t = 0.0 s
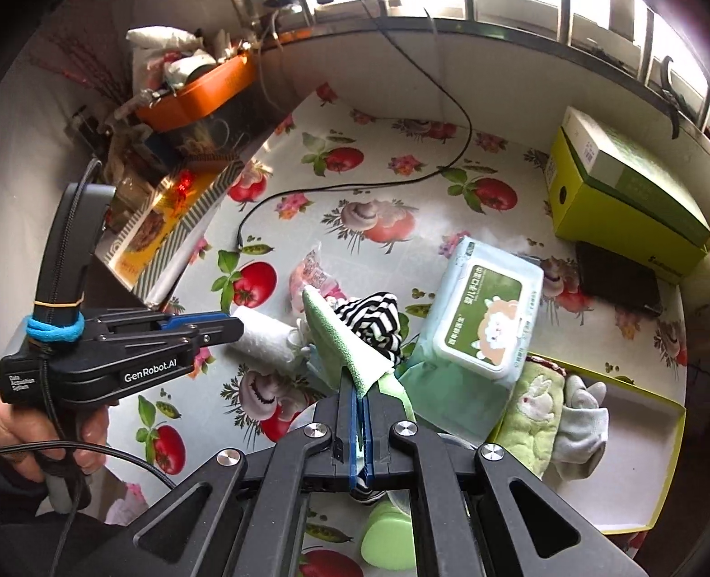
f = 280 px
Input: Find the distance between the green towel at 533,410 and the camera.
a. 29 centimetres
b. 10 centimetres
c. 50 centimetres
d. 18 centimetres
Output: d.
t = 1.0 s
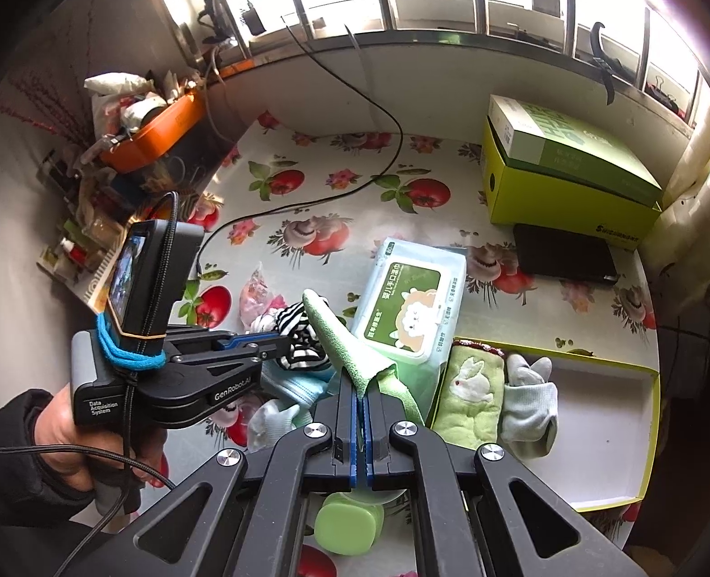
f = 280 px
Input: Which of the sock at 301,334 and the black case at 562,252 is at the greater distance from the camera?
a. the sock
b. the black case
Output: b.
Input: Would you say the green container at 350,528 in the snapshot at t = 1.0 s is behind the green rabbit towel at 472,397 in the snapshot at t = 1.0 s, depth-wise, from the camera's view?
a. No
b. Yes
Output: a.
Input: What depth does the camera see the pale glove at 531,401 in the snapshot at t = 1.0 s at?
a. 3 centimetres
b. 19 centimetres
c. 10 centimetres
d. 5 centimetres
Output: b.
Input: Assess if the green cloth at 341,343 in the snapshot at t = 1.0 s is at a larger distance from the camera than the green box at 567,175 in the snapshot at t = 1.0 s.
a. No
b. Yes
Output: a.
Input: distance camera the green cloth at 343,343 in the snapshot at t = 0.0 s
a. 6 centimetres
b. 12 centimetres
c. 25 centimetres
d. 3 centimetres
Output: b.
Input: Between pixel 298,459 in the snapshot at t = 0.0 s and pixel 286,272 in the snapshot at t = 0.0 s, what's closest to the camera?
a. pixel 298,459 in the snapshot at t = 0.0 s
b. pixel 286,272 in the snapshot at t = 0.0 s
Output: a.
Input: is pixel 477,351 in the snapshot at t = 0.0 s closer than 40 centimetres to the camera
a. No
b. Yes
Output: b.
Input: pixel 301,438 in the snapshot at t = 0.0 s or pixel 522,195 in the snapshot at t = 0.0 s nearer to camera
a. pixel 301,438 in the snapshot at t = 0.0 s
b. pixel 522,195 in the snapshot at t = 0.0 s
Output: a.
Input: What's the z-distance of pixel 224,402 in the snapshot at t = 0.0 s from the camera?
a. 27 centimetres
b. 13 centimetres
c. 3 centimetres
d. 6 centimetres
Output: a.
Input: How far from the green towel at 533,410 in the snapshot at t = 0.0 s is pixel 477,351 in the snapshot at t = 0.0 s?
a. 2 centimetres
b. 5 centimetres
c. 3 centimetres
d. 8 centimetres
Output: d.
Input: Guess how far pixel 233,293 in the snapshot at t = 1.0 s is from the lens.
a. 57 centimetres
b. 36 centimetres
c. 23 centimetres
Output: b.
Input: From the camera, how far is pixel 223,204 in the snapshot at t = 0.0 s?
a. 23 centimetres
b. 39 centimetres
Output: b.
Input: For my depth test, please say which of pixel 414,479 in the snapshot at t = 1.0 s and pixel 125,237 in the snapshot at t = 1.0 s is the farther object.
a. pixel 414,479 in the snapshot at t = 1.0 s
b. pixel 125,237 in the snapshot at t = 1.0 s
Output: b.
